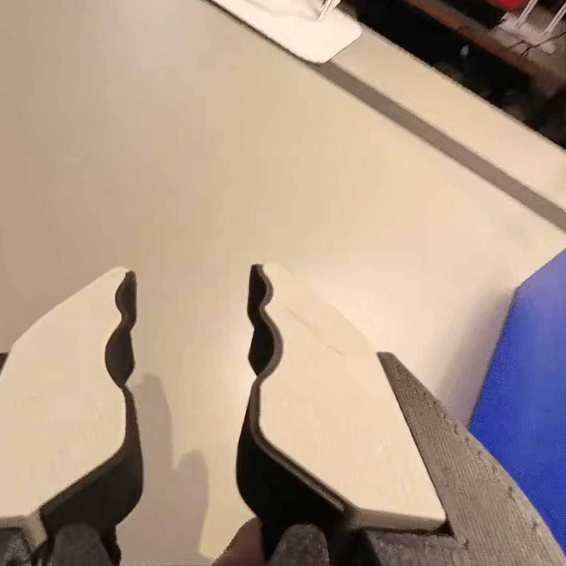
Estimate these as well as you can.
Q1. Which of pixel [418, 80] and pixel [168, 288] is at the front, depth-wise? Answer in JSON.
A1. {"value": "pixel [168, 288]"}

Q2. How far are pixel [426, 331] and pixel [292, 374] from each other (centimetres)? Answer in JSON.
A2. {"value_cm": 23.8}

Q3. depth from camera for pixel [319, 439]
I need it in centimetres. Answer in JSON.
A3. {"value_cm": 7.5}

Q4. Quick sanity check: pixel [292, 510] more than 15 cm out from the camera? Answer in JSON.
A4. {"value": false}

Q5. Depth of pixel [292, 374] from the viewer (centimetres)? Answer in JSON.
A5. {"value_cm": 8.9}

